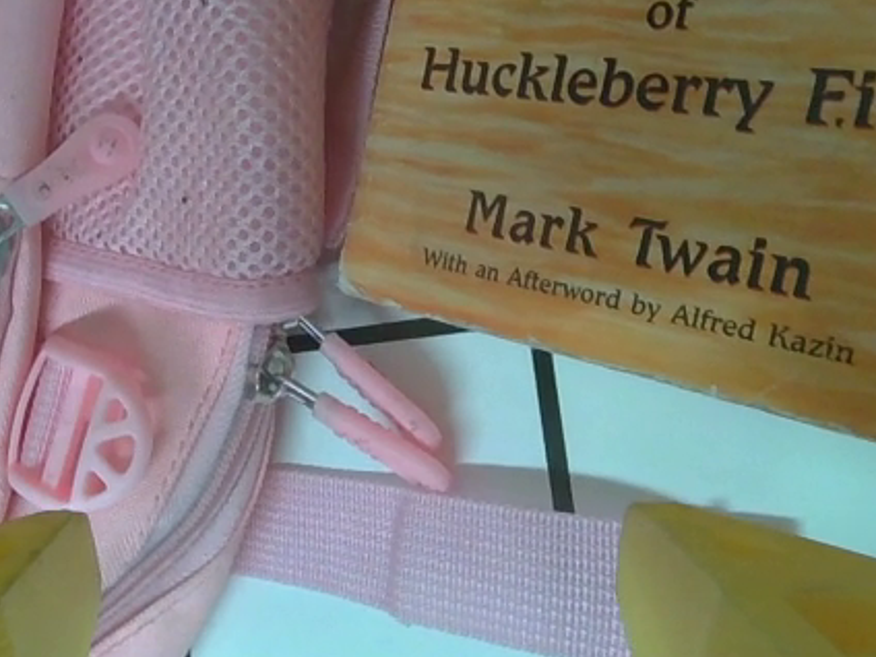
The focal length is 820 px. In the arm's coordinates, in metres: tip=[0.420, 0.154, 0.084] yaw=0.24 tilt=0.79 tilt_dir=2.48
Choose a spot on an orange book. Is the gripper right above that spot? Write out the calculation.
Orange book: at (670, 13)
Going straight down, the gripper lands at: (558, 468)
Offset right in the picture: about 0.030 m
Offset up in the picture: about 0.073 m
Picture right, in the arm's axes = (cos(yaw), sin(yaw)) = (cos(0.24), sin(0.24)) = (0.971, 0.238)
Picture up, in the arm's axes = (-sin(yaw), cos(yaw)) = (-0.238, 0.971)
Move = offset right * picture right + offset up * picture up = 0.030 * (0.971, 0.238) + 0.073 * (-0.238, 0.971) = (0.012, 0.078) m
New position = tip + move = (0.420, 0.154) + (0.012, 0.078) = (0.432, 0.232) m
Distance to move = sqrt(0.012^2 + 0.078^2) = 0.079 m
Lined up (within 0.02 m)? 0.079 >= 0.02, so no
